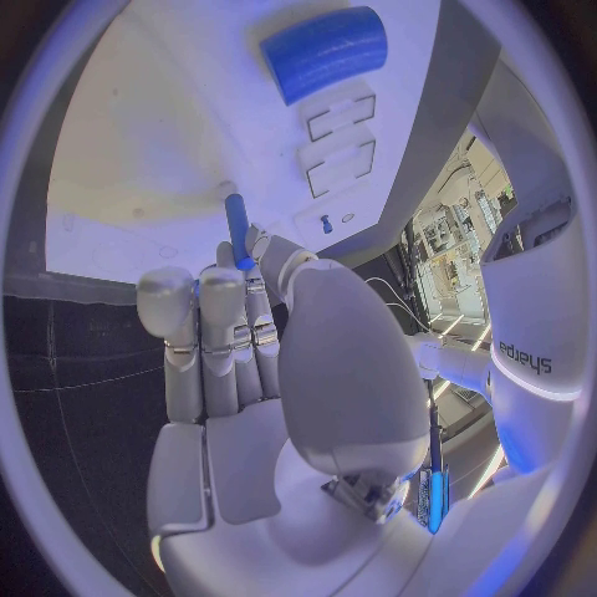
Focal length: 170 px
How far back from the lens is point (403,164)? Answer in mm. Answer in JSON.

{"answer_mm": 178}

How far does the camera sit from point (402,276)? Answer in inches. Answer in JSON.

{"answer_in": 26.6}

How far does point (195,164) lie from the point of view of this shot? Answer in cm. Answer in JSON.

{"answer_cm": 10.0}

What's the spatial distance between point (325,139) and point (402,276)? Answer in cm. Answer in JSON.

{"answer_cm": 73.9}

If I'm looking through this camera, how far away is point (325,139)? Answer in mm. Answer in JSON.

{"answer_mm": 111}

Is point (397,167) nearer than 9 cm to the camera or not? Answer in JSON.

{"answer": false}

